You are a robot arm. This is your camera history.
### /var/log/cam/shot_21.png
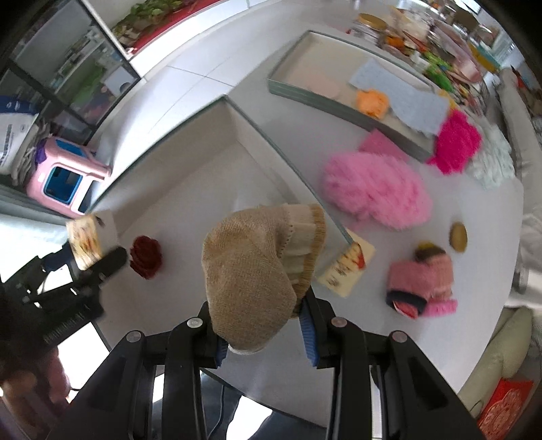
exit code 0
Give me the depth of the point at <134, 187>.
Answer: Maybe 21.6 cm.
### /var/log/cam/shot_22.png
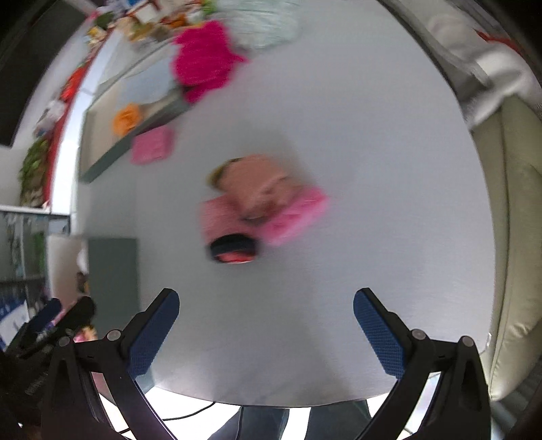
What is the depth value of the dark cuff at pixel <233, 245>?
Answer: It's about 18.4 cm away.
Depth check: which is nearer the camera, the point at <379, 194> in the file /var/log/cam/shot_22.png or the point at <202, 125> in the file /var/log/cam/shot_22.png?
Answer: The point at <379, 194> in the file /var/log/cam/shot_22.png.
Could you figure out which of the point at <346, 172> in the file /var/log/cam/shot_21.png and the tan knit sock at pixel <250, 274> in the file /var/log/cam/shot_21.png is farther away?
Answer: The point at <346, 172> in the file /var/log/cam/shot_21.png is more distant.
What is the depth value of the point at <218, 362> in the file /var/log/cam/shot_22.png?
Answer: Its depth is about 24.2 cm.
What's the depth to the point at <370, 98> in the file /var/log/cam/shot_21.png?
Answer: Around 24.2 cm.
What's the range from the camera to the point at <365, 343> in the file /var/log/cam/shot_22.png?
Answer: It's about 20.2 cm away.
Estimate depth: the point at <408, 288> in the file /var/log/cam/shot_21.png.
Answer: Looks like 20.9 cm.
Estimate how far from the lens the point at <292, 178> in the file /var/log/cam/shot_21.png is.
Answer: 20.0 cm.
